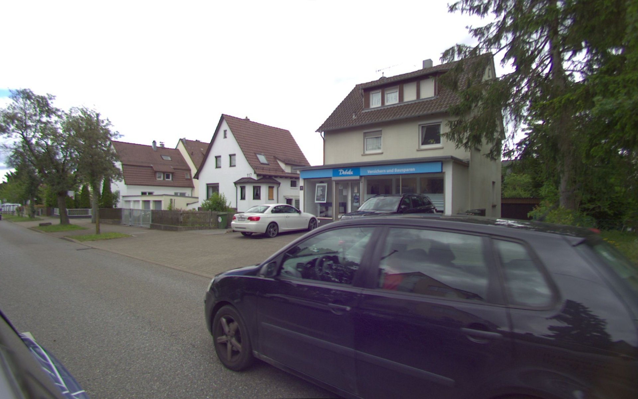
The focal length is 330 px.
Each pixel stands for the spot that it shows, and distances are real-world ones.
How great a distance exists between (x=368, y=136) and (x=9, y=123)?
24984 mm

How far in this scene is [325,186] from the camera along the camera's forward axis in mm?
17677

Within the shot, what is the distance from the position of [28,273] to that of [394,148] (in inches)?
607

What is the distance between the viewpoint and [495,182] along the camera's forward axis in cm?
2049

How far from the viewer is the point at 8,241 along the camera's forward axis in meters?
15.8

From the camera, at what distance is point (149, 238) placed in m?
15.4

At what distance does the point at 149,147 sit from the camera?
50246mm

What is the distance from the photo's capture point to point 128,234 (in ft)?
57.5

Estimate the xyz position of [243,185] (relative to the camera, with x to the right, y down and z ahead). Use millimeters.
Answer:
(-6224, -1094, 29140)

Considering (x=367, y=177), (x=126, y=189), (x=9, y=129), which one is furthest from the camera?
(x=126, y=189)

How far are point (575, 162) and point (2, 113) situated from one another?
3110 cm

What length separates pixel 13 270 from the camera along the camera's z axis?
322 inches

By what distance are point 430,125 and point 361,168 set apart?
4460mm

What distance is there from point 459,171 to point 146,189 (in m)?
42.8

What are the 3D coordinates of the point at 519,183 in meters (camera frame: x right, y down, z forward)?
(22.99, -1.67, 37.07)

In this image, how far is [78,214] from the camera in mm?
38995

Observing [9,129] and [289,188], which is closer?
[9,129]

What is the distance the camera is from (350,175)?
53.6ft

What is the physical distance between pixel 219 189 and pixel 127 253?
20.9 meters

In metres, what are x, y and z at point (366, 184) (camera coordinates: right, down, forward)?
(2.58, -0.66, 16.26)

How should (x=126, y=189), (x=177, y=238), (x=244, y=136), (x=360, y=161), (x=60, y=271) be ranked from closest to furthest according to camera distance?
(x=60, y=271), (x=177, y=238), (x=360, y=161), (x=244, y=136), (x=126, y=189)

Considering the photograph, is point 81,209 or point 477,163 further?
point 81,209
